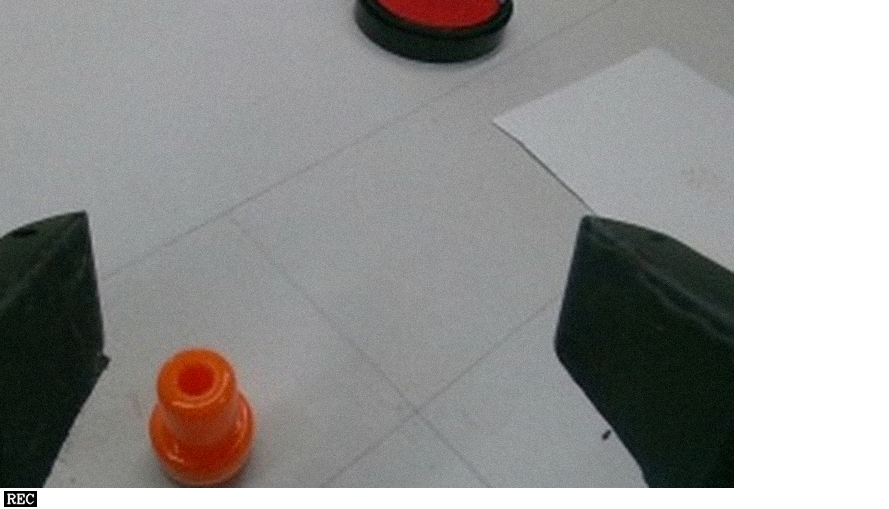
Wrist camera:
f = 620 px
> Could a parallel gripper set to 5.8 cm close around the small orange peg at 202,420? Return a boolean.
True
